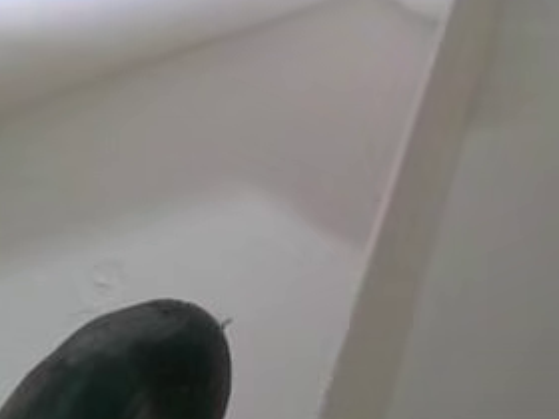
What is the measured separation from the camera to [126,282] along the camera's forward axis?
0.709 ft

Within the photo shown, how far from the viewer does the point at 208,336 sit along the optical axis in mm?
95

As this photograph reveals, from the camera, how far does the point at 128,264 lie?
220 millimetres

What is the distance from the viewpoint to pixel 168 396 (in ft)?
0.267
